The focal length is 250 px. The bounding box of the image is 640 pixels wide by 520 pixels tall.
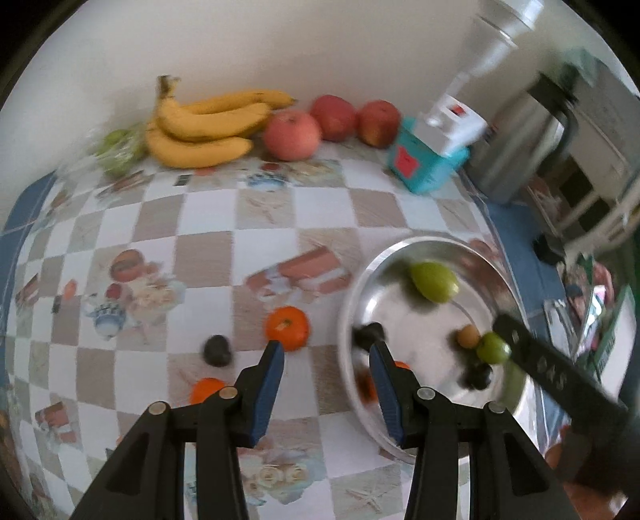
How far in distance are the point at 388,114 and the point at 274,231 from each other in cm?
25.0

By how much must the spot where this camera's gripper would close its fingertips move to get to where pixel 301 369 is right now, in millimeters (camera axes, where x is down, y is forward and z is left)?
(40, 68, 19)

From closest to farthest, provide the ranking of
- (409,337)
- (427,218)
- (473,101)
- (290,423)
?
(290,423)
(409,337)
(427,218)
(473,101)

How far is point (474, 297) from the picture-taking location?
0.25 metres

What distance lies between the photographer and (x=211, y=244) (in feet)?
0.75

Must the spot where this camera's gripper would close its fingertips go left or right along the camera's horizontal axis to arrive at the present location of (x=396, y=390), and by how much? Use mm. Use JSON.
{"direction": "right", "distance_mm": 25}

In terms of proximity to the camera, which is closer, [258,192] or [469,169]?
[258,192]

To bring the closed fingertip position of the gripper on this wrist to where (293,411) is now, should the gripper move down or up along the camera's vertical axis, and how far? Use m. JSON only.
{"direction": "down", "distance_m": 0.073}

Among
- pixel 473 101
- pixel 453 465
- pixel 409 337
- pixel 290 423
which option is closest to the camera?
pixel 453 465

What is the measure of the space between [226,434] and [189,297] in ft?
0.61

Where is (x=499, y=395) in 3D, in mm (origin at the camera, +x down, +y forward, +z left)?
(128, 202, -196)

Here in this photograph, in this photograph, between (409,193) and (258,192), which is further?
(409,193)

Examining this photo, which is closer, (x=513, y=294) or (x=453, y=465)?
(x=453, y=465)

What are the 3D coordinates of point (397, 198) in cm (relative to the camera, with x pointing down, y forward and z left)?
(-10.8, 29.7, -9.5)

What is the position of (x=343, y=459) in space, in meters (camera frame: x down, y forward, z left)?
(0.152, 0.170, -0.017)

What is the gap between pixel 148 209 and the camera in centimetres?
23.5

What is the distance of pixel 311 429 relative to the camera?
178mm

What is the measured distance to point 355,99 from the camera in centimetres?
33.6

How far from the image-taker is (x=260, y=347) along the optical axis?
0.659 feet

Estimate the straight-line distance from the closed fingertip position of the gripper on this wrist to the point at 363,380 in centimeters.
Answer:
8.3

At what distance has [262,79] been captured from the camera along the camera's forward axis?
0.28 m

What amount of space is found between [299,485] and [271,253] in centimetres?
21.8

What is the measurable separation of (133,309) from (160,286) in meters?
0.04

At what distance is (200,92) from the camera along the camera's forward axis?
26.9cm

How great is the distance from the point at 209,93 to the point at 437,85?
0.40 metres

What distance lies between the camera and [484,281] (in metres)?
0.25
